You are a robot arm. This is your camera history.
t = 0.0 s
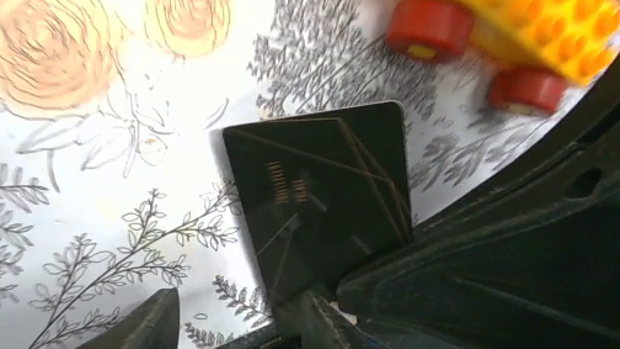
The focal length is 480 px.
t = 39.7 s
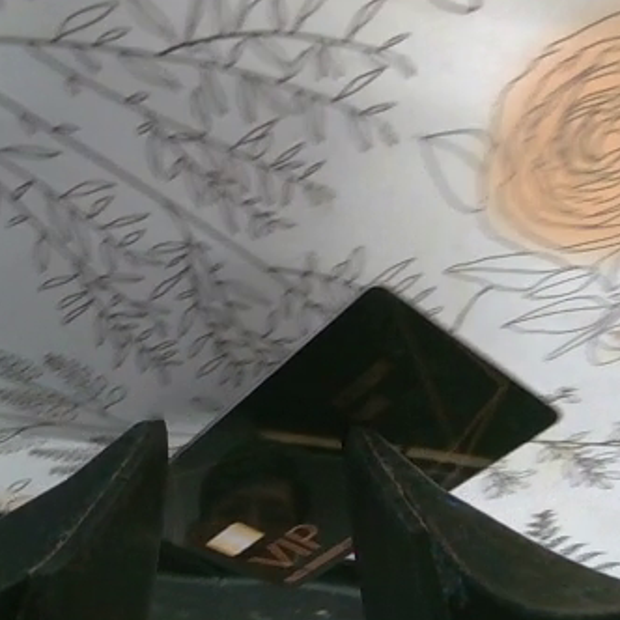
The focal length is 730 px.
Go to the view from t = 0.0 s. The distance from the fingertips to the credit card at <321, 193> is 4.5 centimetres.
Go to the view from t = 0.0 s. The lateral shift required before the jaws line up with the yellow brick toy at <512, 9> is 9.1 centimetres to the right.
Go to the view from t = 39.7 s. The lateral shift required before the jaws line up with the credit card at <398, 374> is 2.8 centimetres to the right.
